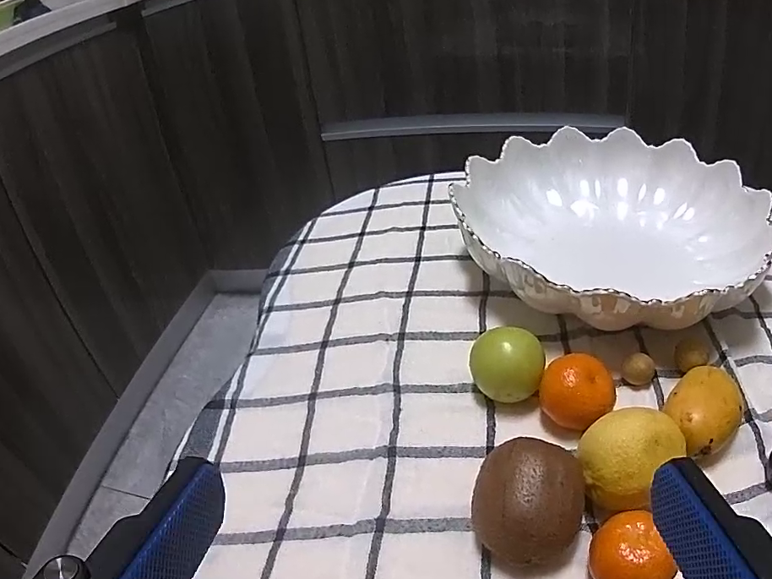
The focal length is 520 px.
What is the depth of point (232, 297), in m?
1.290
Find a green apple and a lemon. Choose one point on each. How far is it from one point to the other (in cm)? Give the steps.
Green apple: pixel (508, 363), depth ≈ 31.3 cm
Lemon: pixel (629, 456), depth ≈ 23.8 cm
Offset across the image ≈ 6.5 cm
Depth offset = 31.3 - 23.8 = 7.5 cm
Straight-line distance = sqrt(offset across the image^2 + depth offset^2) = sqrt(6.5^2 + 7.5^2) = 9.9 cm
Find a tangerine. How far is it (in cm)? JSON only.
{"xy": [629, 555], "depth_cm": 20.8}
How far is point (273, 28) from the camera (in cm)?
83.7
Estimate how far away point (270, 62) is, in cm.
88.2
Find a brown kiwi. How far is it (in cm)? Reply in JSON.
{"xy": [528, 500], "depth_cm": 22.8}
